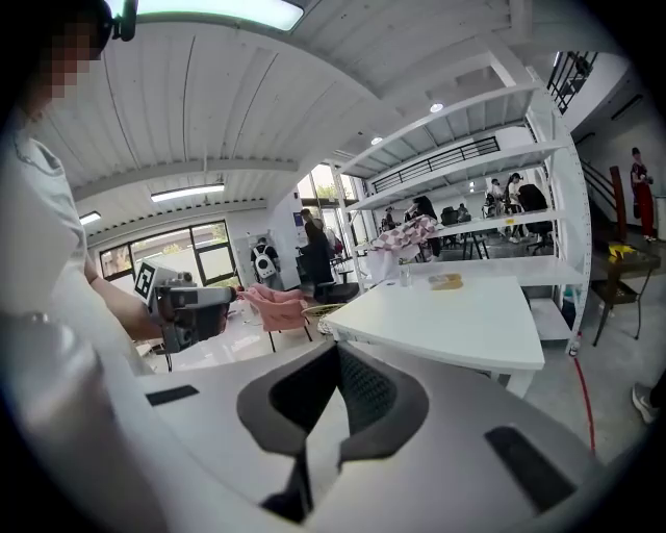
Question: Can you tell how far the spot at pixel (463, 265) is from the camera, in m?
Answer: It's about 1.23 m away.

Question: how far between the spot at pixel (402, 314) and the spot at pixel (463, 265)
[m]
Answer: Estimated: 1.14 m.

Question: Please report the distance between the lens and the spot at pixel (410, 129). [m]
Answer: I'd say 0.90 m.

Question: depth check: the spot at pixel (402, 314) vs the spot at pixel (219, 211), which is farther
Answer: The spot at pixel (219, 211), I'd say.

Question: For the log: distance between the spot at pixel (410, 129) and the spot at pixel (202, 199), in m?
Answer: Around 4.20 m, point to point.

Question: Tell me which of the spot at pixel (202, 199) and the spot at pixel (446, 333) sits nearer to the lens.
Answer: The spot at pixel (446, 333) sits closer.

